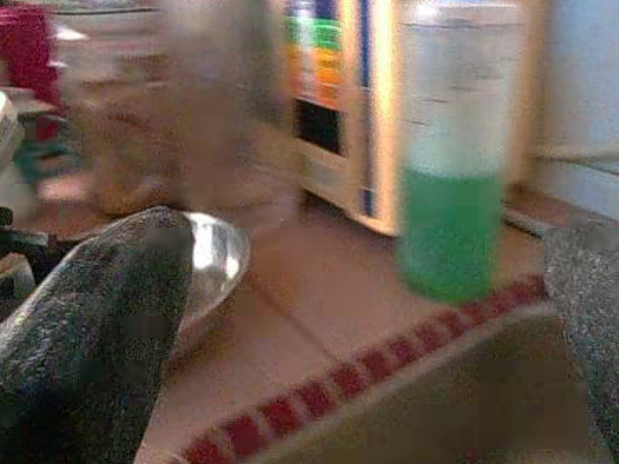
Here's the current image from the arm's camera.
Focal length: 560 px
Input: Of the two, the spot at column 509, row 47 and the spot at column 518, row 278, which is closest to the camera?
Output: The closer one is the spot at column 509, row 47.
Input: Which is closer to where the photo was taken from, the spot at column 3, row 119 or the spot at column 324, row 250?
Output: It looks like the spot at column 3, row 119 is nearer.
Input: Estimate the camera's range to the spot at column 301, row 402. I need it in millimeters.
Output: Around 277 millimetres.
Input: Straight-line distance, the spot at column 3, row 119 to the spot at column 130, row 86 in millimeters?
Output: It's about 152 millimetres.
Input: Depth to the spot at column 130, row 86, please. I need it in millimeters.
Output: It's about 408 millimetres away.
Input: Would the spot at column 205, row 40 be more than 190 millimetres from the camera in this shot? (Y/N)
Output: Y
